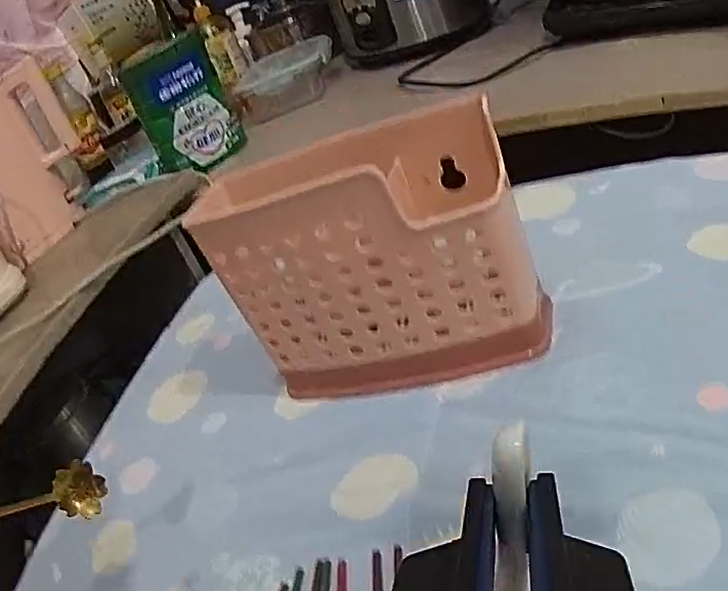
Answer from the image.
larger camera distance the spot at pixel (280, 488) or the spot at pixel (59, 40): The spot at pixel (59, 40).
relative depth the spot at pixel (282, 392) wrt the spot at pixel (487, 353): 7.8 cm.
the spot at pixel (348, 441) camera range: 38.3 cm.
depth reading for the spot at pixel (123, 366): 84.4 cm.
